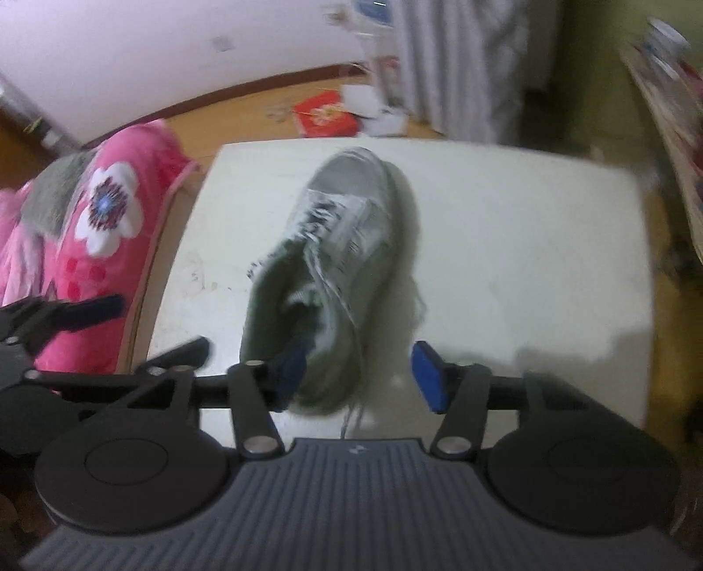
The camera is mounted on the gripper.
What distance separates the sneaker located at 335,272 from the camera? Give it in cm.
Maybe 25.8cm.
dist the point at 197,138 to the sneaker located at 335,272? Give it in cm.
roughly 148.4cm
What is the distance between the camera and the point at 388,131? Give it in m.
The camera is 1.041m from the point at 388,131.
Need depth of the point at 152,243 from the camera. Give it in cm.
Estimated at 78.8cm.
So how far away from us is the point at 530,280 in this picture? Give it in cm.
Maybe 28.6cm.
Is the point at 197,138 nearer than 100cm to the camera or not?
No.
